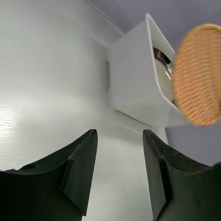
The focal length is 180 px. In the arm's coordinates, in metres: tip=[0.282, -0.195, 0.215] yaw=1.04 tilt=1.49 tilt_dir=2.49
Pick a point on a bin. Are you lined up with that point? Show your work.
Bin: pixel (134, 83)
Where the gripper would land if it went straight down: (3, 169)
Gap right in the image ≈ 0.191 m
Gap up in the image ≈ 0.235 m
Image right, in the arm's axes = (cos(yaw), sin(yaw)) = (cos(1.04), sin(1.04)) = (0.506, 0.862)
Image up, in the arm's axes = (-sin(yaw), cos(yaw)) = (-0.862, 0.506)
Move = gap right * image right + gap up * image up = 0.191 * (0.506, 0.862) + 0.235 * (-0.862, 0.506) = (-0.106, 0.284) m
New position = tip + move = (0.282, -0.195) + (-0.106, 0.284) = (0.176, 0.089) m
Distance to move = sqrt((-0.106)^2 + 0.284^2) = 0.303 m
Lined up (within 0.02 m)? 0.303 >= 0.02, so no
